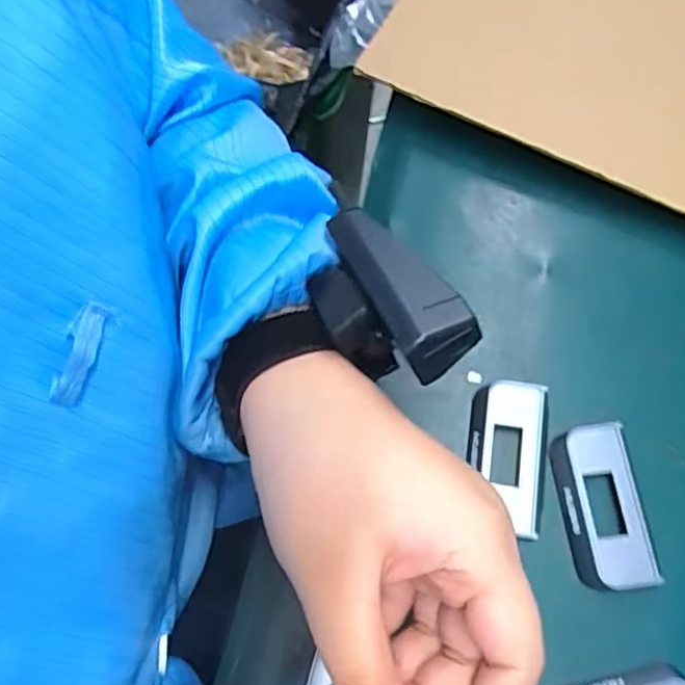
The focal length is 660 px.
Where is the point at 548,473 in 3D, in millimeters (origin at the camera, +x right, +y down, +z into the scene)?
(101, 65, 322)

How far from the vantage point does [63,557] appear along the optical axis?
0.21 meters

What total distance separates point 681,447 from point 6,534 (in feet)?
0.98

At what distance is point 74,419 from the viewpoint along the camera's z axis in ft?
0.68

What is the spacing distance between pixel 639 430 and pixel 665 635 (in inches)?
3.72

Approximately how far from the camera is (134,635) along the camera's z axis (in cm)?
23.9

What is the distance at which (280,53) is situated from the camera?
75.9 cm

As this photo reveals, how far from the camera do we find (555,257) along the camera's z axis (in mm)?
361

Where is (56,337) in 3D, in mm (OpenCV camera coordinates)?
(-90, -1, 205)

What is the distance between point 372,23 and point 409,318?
264 millimetres

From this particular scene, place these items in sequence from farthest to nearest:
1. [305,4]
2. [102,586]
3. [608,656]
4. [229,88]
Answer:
1. [305,4]
2. [229,88]
3. [608,656]
4. [102,586]

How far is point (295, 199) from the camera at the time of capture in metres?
0.28

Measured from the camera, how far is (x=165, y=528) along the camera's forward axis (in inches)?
9.82

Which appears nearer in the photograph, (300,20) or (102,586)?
(102,586)

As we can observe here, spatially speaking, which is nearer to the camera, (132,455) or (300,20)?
(132,455)

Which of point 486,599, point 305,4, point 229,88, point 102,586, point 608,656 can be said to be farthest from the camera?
point 305,4

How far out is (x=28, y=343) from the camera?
0.20m

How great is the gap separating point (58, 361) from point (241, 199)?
0.10m

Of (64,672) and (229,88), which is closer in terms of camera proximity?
(64,672)

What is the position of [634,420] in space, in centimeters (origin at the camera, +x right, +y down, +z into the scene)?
(14.5, 3.9, 32.7)

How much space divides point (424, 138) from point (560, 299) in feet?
0.40

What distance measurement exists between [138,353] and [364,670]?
4.96 inches

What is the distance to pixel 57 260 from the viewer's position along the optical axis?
0.20 metres
